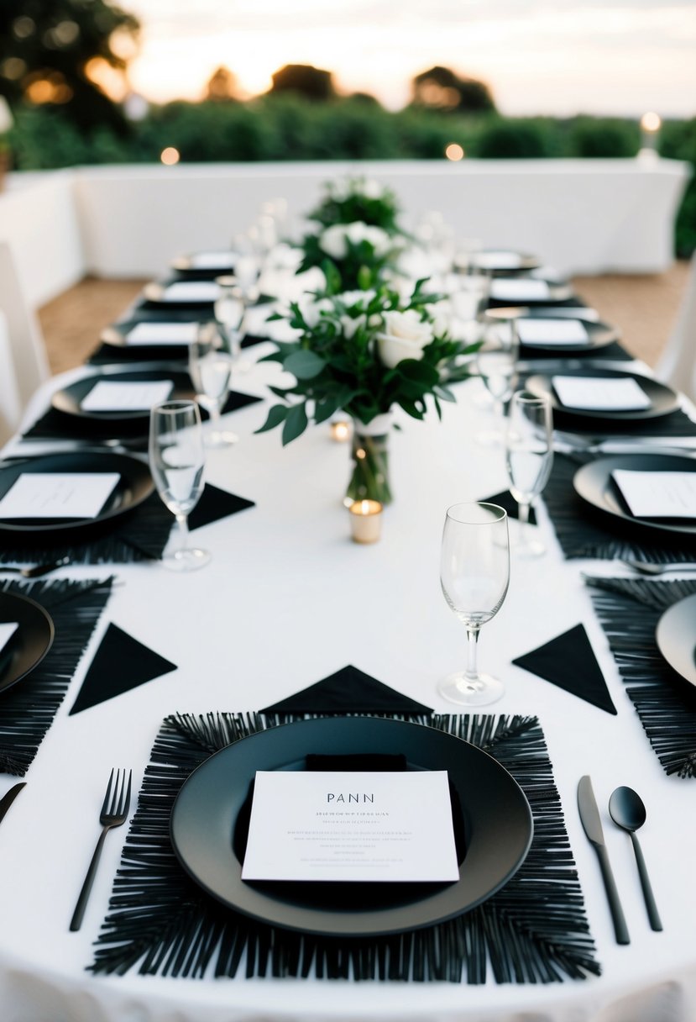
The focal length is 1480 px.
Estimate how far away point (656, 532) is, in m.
1.670
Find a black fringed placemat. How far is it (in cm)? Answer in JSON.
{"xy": [252, 946], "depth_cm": 107.6}
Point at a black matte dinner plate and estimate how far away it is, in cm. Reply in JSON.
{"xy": [351, 902], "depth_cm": 110.5}
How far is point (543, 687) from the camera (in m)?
1.396
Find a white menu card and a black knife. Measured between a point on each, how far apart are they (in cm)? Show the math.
White menu card: at (350, 828), depth ≈ 117.3 cm
Black knife: at (602, 853), depth ≈ 115.6 cm
Difference in the image plane ≈ 19.8 cm
Depth difference = 117.3 - 115.6 = 1.7 cm
Straight-line distance = sqrt(difference in the image plane^2 + depth difference^2) = sqrt(19.8^2 + 1.7^2) = 19.9 cm
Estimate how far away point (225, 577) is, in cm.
162.3
